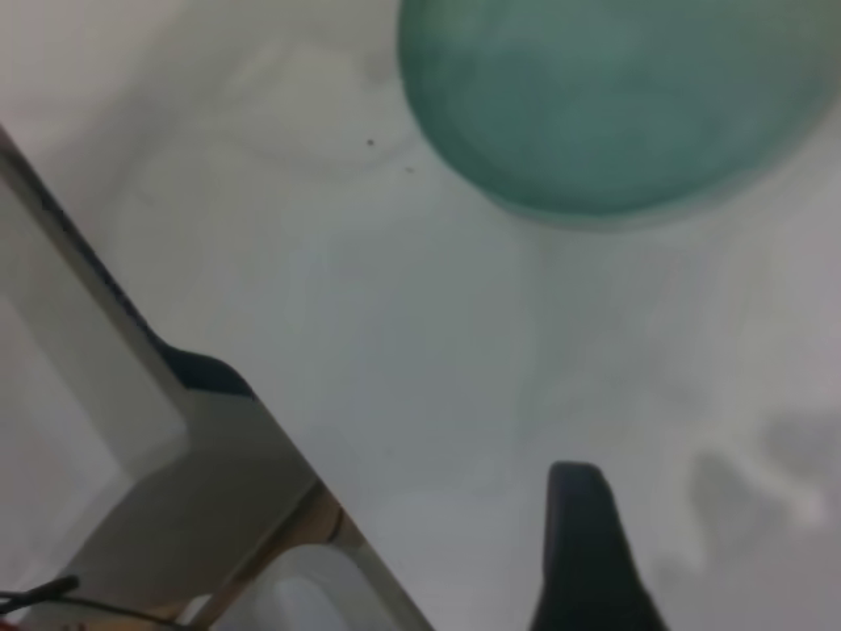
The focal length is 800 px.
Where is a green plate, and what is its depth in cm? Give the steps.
Location: (606, 104)
Endpoints: (411, 109), (825, 109)
Span in pixels = 825 - 411 = 414 px
True span ≈ 17.8 cm
Distance from the camera = focal length · true span / span in pixels = 800 · 17.8 / 414 = 34.4 cm
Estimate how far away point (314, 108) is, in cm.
43.0
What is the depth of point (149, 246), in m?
0.459
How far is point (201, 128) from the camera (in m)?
0.459
